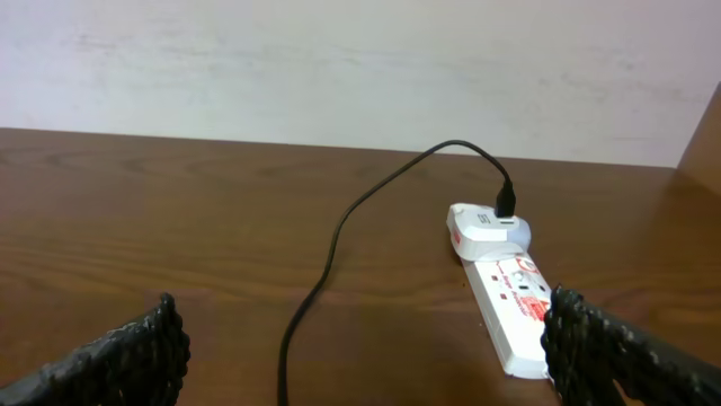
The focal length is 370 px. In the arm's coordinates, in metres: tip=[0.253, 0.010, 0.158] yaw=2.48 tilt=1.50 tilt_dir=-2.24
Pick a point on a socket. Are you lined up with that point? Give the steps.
Socket: pixel (509, 296)
Spot straight below the gripper: below the image
Error right in the image ≈ 0.132 m
Error up in the image ≈ 0.161 m
Image right, in the arm's axes = (cos(yaw), sin(yaw)) = (cos(2.48), sin(2.48)) = (-0.789, 0.614)
Image up, in the arm's axes = (-sin(yaw), cos(yaw)) = (-0.614, -0.789)
Move = error right × image right + error up × image up = 0.132 × (-0.789, 0.614) + 0.161 × (-0.614, -0.789) = (-0.203, -0.046) m
Goal = tip + move = (0.253, 0.010) + (-0.203, -0.046) = (0.050, -0.036) m
Distance to move = √((-0.203)² + (-0.046)²) = 0.208 m
Lined up (within 0.02 m)? 0.208 ≥ 0.02, so no
